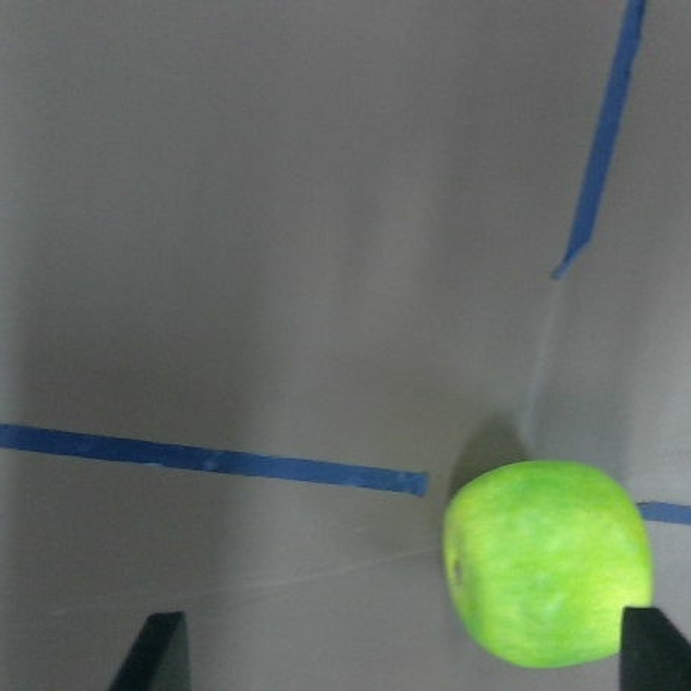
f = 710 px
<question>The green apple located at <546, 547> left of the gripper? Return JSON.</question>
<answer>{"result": false}</answer>
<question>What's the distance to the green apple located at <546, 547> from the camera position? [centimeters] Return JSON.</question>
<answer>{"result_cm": 24.3}</answer>
